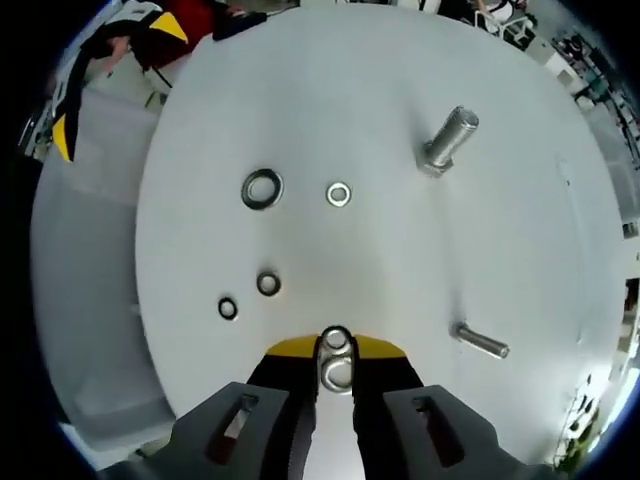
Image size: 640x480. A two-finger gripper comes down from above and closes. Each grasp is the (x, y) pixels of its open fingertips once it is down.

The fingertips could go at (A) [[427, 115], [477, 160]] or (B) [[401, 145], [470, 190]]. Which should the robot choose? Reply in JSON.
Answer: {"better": "A", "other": "misses"}

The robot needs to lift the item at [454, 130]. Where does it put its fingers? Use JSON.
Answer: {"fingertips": [[415, 121], [478, 163]]}

